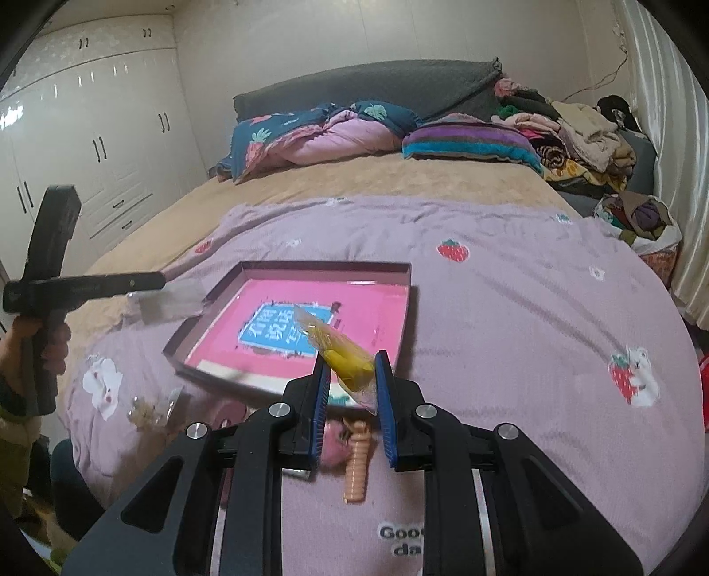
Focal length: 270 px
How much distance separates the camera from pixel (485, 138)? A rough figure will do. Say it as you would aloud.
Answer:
Ninety-two centimetres.
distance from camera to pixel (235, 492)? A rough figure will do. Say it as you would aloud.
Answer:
Four centimetres.
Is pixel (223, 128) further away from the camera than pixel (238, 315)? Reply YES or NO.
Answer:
YES.
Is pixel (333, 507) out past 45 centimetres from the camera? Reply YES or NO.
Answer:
NO.
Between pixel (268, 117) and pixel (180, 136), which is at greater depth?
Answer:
Pixel (180, 136).
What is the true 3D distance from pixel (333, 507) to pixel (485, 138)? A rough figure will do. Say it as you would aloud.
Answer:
One hundred twenty-six centimetres.
